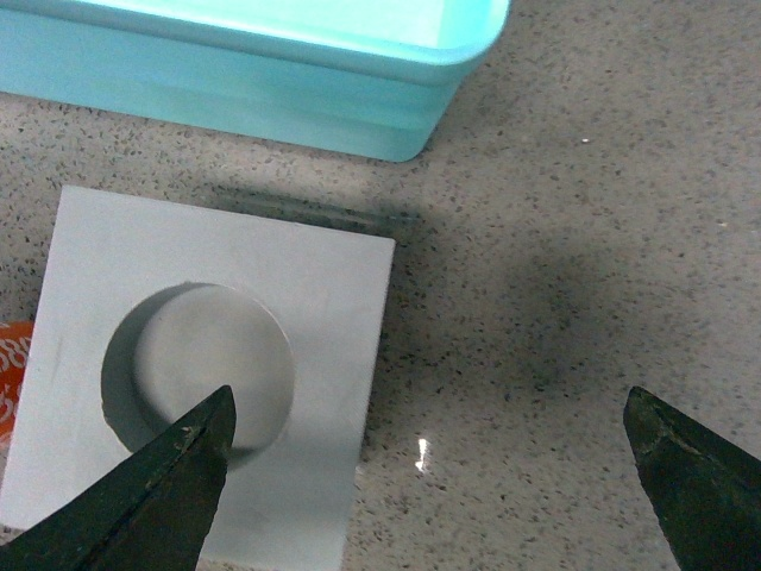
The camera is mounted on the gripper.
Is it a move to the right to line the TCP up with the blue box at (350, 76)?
no
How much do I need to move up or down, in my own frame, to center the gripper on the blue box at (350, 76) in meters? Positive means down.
-0.057
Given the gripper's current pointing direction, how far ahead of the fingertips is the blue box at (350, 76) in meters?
0.052
